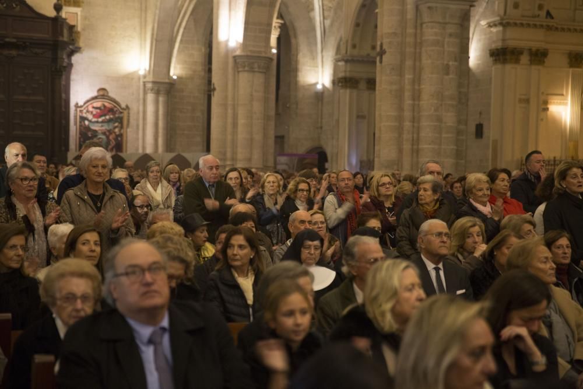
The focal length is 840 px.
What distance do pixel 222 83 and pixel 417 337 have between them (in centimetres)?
2102

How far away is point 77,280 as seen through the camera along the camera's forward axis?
4148mm

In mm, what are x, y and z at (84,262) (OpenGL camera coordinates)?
(-1061, -349, -4273)

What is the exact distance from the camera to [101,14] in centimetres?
3073

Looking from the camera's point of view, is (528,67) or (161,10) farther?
(161,10)

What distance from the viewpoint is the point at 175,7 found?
104 feet

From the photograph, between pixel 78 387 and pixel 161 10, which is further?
pixel 161 10

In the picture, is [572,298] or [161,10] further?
[161,10]

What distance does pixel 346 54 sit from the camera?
1024 inches

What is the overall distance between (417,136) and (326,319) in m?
10.2

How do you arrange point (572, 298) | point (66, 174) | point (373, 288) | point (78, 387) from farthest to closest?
point (66, 174)
point (572, 298)
point (373, 288)
point (78, 387)

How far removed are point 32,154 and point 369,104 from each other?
36.0ft

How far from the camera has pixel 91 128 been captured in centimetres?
3017

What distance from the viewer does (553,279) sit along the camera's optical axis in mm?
5574

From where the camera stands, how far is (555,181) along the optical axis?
25.8 feet

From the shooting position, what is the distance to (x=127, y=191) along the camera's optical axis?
10883 mm

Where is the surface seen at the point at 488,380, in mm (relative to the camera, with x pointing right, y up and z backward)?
(942, -890, -3996)

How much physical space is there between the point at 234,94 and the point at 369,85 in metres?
5.79

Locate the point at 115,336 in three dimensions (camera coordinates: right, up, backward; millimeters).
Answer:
(-728, -587, -3447)

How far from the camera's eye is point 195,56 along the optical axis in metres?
33.5

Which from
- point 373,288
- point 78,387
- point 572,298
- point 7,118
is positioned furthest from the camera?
point 7,118

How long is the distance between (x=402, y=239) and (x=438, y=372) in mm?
5461

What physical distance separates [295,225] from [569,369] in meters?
3.47
